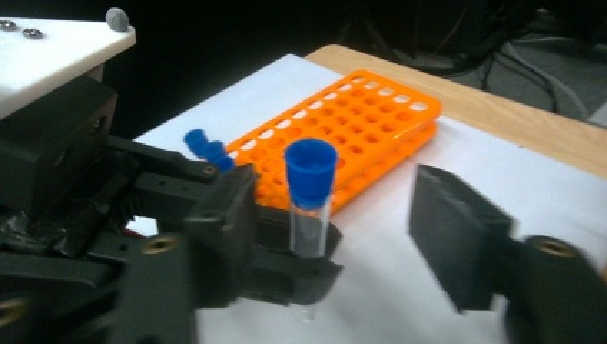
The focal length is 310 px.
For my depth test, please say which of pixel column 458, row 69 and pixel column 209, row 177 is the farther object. pixel column 458, row 69
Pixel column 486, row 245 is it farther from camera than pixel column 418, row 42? No.
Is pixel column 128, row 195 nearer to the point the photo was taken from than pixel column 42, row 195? No.
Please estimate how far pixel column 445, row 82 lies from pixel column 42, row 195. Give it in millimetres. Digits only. 479
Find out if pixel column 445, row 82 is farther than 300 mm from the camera Yes.
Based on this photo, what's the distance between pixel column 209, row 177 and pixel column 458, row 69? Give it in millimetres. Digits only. 1641
